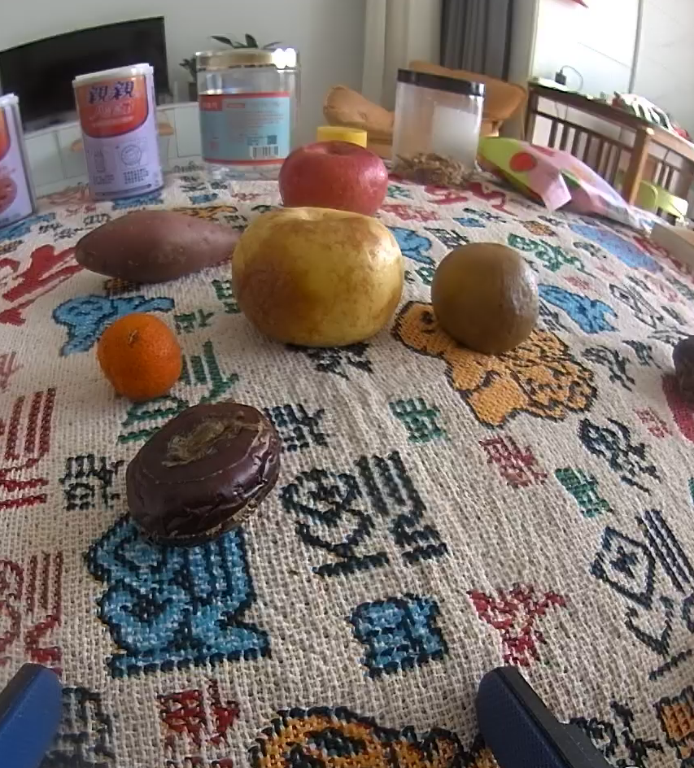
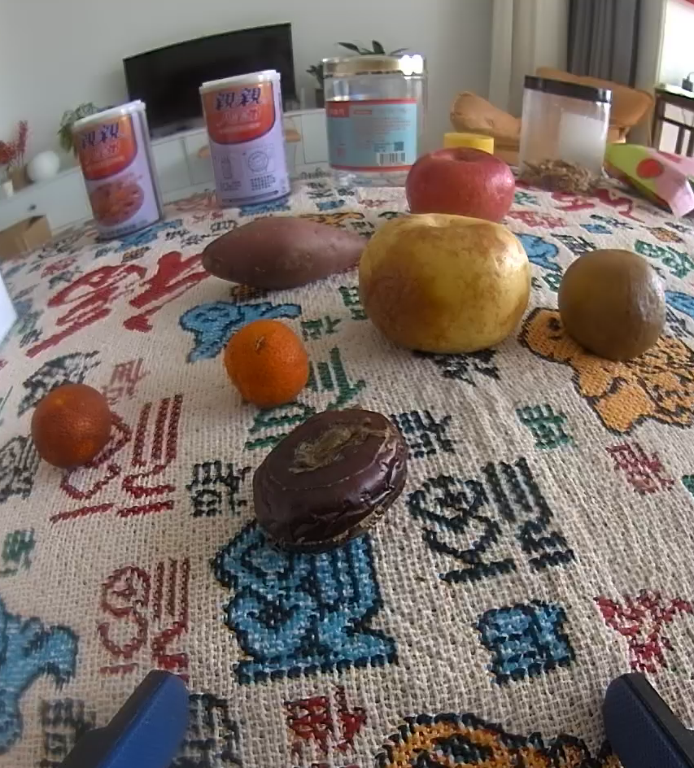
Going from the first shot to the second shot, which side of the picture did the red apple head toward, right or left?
Right
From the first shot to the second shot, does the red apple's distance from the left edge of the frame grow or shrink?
Grow
